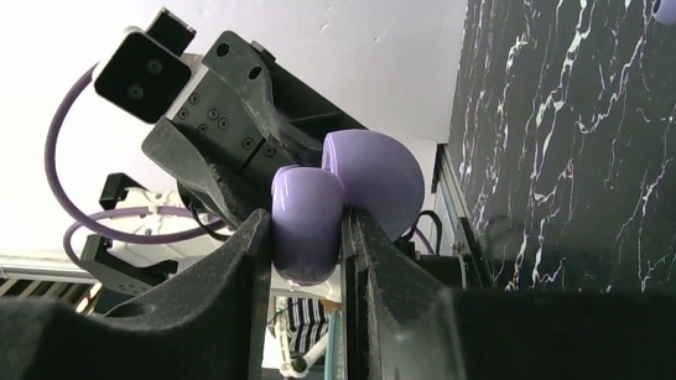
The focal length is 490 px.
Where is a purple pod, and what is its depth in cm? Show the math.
Position in the image: (380, 175)
Edges: (327, 135), (419, 210)
Apparent size = sqrt((419 - 327)^2 + (210 - 135)^2) = 119 px
Real size: about 3.7 cm
Depth = focal length * real size / apparent size = 490 * 3.7 / 119 = 15.2 cm
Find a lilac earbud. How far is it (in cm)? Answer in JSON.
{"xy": [675, 6], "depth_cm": 20.8}
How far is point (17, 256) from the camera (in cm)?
99.0
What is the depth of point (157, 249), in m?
0.439
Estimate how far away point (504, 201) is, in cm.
46.6
